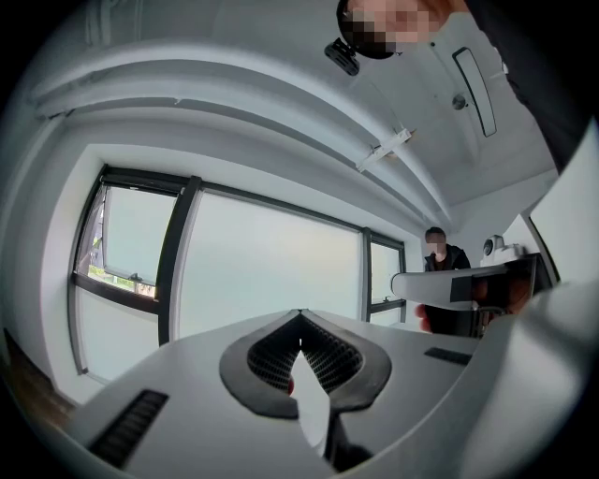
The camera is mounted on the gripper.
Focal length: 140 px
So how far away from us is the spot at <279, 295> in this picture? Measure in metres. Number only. 1.012
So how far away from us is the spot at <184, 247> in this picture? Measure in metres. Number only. 0.767
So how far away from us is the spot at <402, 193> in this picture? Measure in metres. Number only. 1.104
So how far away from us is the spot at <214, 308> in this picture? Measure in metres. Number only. 0.797
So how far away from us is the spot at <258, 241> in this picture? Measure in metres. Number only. 1.020
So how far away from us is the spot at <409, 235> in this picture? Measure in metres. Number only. 1.538
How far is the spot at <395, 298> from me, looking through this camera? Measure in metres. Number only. 1.612
